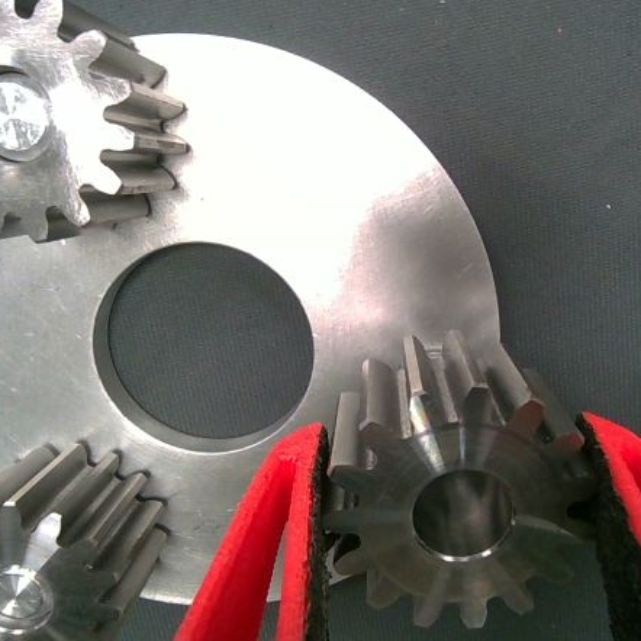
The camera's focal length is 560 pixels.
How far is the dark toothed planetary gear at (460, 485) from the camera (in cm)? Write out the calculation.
True size ≈ 4.4 cm
Edges: (441, 607), (481, 351)
Size in the image = sqrt((481 - 441)^2 + (607 - 351)^2) = 259 px
Distance = focal length * true size / size in the image = 560 * 4.4 / 259 = 9.5 cm
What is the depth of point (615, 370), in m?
0.145
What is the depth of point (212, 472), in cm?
13.9
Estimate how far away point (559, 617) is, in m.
0.161
